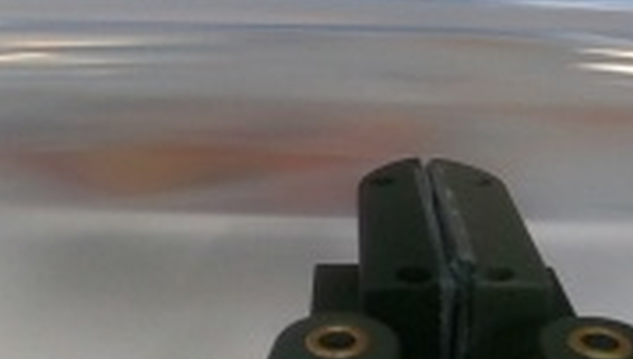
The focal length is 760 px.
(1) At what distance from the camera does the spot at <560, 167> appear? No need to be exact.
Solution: The spot at <560, 167> sits about 18 centimeters away.
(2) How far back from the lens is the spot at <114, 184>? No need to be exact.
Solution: Roughly 19 centimeters from the viewpoint.
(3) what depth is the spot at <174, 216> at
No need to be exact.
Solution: Looks like 19 centimeters.
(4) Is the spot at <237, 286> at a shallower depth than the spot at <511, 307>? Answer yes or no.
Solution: No.
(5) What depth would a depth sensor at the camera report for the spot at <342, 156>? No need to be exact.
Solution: About 18 centimeters.
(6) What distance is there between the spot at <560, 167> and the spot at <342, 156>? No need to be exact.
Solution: roughly 5 centimeters
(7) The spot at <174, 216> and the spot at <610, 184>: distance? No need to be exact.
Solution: About 10 centimeters apart.
